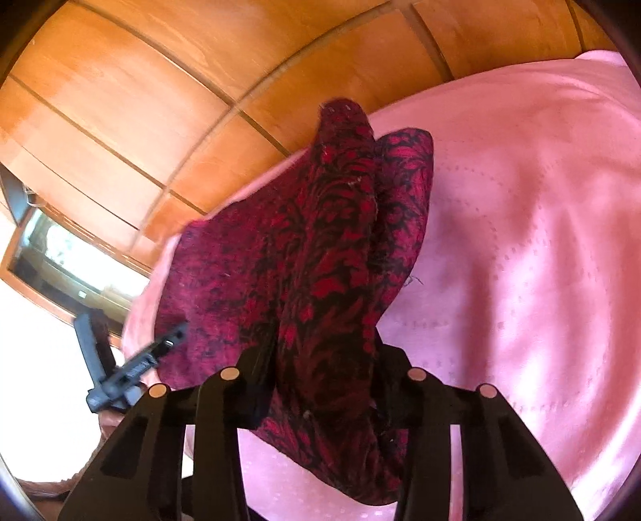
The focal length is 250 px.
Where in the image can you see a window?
[72, 257]

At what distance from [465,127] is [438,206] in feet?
0.404

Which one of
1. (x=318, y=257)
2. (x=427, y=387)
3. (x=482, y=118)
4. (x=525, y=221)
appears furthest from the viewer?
(x=482, y=118)

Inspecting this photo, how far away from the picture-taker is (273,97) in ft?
1.311

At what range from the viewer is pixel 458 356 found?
149mm

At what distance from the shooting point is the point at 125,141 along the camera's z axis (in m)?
0.429

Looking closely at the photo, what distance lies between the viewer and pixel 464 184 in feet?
0.630

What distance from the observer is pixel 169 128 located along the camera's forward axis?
0.443 m

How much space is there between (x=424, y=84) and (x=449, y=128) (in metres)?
0.214

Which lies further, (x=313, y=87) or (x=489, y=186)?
(x=313, y=87)

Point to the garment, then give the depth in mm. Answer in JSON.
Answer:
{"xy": [341, 225], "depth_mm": 96}

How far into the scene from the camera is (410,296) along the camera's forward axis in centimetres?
19.1

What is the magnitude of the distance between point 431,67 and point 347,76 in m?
0.160

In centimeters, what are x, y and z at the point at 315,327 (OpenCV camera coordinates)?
(-0.2, 2.0, 8.2)

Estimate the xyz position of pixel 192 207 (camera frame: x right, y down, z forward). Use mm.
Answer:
(-423, -194, 718)

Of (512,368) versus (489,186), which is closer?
(512,368)

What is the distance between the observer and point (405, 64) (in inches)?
12.38

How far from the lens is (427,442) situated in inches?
1.81

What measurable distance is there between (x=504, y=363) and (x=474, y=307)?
0.048m

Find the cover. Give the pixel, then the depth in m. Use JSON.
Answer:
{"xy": [521, 241], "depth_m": 0.147}
